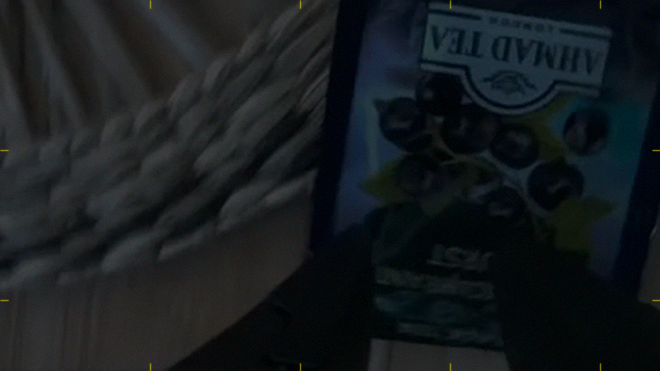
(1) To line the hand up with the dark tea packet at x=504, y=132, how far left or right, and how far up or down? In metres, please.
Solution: Right 0.010 m, up 0.024 m.
